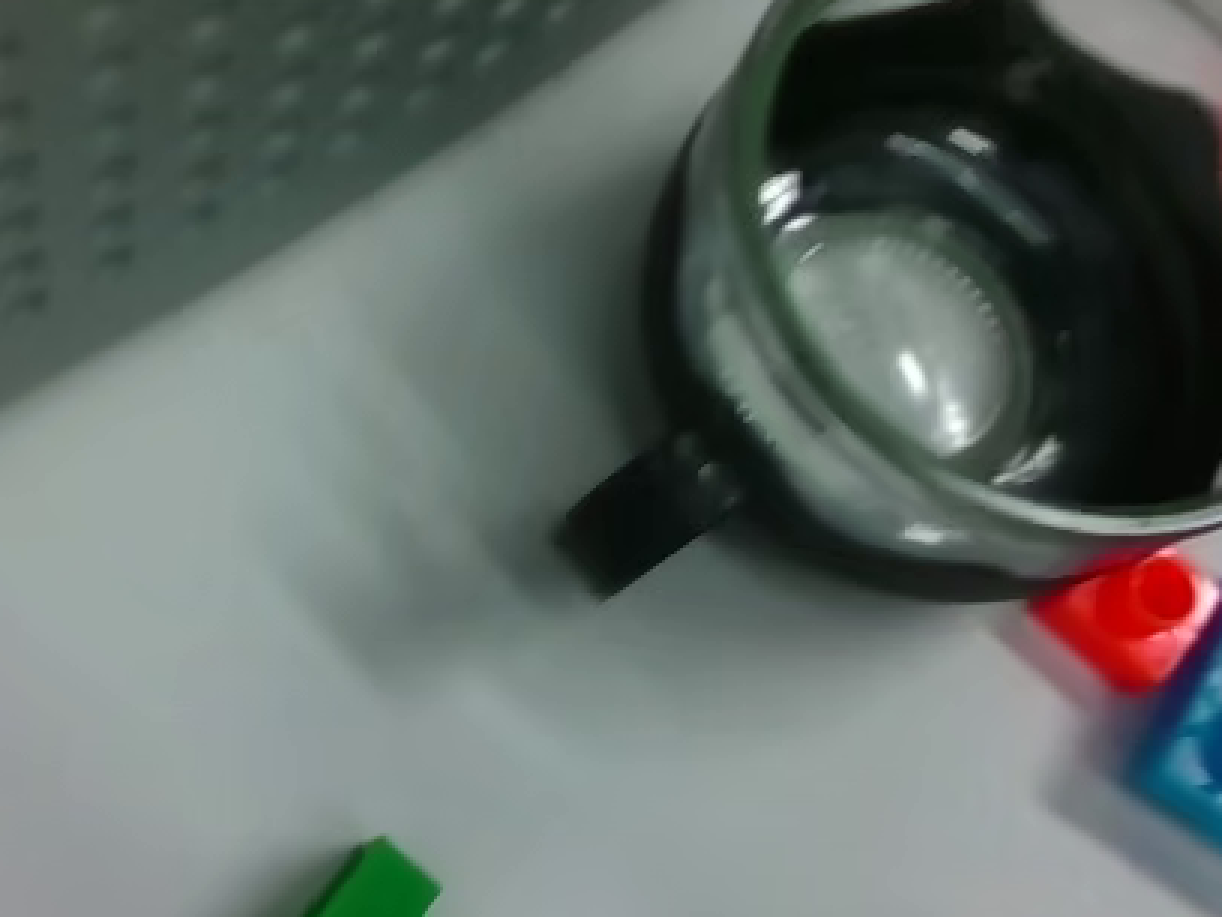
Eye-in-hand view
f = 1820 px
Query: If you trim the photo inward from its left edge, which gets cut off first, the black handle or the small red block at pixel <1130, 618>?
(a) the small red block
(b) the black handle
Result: (b) the black handle
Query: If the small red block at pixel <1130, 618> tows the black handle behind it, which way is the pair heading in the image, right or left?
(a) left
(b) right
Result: (b) right
